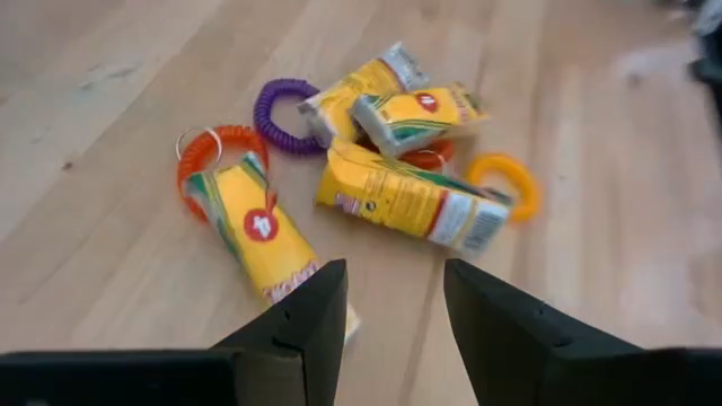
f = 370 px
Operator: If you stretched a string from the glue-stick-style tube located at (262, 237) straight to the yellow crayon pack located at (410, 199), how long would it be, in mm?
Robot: roughly 70 millimetres
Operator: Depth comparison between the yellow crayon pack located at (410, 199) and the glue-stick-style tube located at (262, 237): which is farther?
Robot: the yellow crayon pack
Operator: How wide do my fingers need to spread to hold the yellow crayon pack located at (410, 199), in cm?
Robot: roughly 3.1 centimetres
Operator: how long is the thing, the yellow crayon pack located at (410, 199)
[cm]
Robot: roughly 8.9 centimetres
